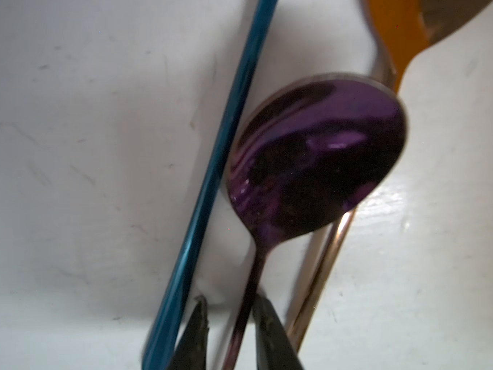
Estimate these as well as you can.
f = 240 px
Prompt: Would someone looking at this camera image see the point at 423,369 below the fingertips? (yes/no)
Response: Yes.

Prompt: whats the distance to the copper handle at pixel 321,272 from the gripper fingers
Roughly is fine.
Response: The gap is 4 cm.

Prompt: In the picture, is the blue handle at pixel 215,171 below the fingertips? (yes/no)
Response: No.

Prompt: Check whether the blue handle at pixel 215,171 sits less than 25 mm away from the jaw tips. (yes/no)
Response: no

